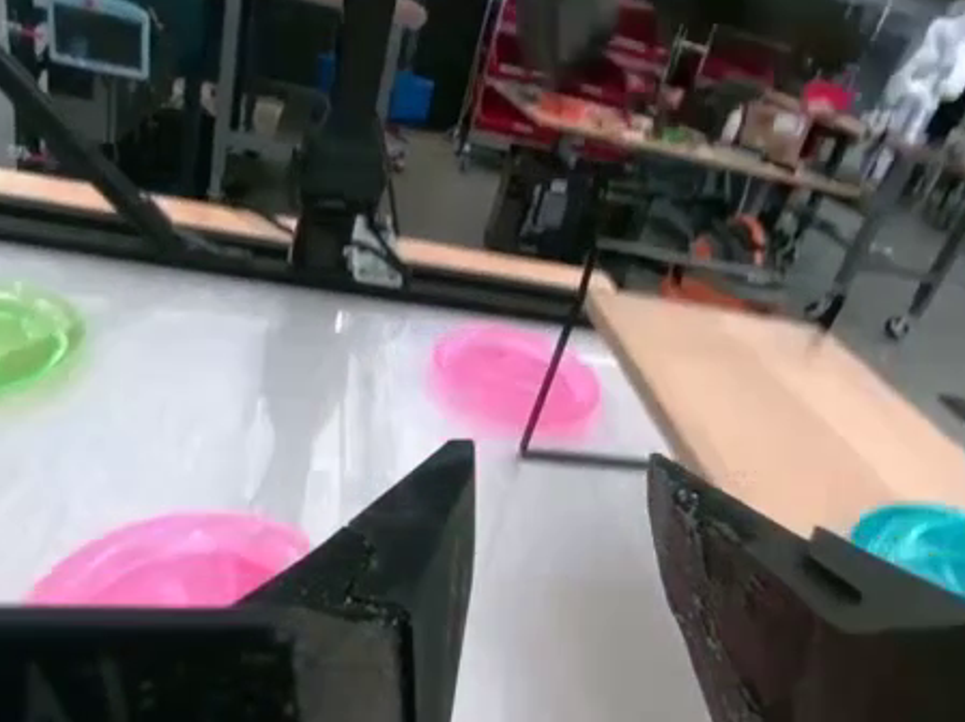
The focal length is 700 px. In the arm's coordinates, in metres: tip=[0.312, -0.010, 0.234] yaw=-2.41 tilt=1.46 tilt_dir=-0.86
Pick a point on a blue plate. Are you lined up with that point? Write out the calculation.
Blue plate: pixel (951, 546)
Where the gripper would land if lowered straight down: below the picture
Gap right in the picture ≈ 0.204 m
Gap up in the picture ≈ 0.124 m
Picture right, in the arm's axes = (cos(yaw), sin(yaw)) = (cos(-2.41), sin(-2.41)) = (-0.744, -0.668)
Picture up, in the arm's axes = (-sin(yaw), cos(yaw)) = (0.668, -0.744)
Move = gap right × picture right + gap up × picture up = 0.204 × (-0.744, -0.668) + 0.124 × (0.668, -0.744) = (-0.069, -0.229) m
New position = tip + move = (0.312, -0.010) + (-0.069, -0.229) = (0.243, -0.239) m
Length of the move = √((-0.069)² + (-0.229)²) = 0.239 m
Lined up (within 0.02 m)? 0.239 ≥ 0.02, so no
